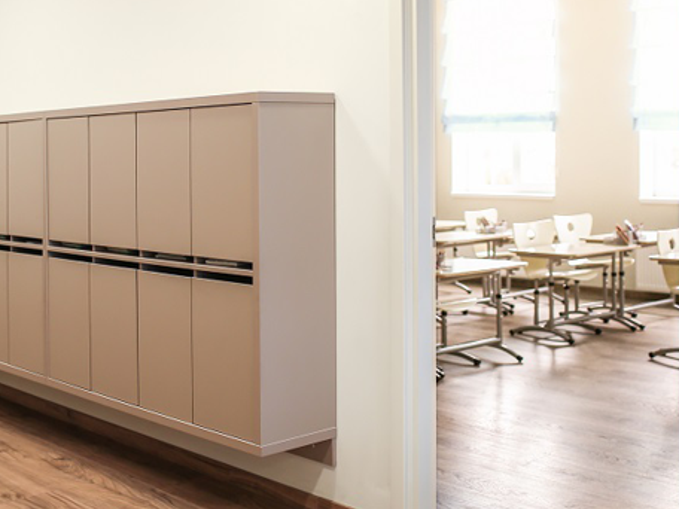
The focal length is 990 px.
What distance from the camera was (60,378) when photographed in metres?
4.76

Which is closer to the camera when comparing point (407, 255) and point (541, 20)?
point (407, 255)

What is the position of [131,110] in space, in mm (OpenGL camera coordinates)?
(-860, 595, -4136)

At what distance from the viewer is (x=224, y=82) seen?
428cm

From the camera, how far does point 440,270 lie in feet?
21.4

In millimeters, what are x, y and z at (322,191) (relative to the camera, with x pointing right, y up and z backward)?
(-64, 237, -3734)

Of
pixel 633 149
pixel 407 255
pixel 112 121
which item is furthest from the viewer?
pixel 633 149

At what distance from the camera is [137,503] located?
13.2ft

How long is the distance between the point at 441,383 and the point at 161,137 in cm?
289

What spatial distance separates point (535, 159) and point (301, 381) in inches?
287

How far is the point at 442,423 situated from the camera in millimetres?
5226

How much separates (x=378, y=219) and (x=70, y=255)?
1.75 m

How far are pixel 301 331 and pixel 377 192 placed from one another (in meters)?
0.59

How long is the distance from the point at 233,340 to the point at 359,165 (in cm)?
80

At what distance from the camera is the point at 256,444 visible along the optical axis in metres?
3.58

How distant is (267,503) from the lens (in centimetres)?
400

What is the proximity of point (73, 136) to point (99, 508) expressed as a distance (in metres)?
1.67

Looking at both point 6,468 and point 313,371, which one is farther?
point 6,468

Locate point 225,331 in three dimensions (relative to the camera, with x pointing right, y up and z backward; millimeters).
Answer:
(-426, -287, -3711)

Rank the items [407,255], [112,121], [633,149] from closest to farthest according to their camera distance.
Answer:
[407,255] < [112,121] < [633,149]

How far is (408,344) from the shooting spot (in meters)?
3.53

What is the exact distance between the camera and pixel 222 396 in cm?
374

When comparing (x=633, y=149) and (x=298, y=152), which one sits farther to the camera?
(x=633, y=149)
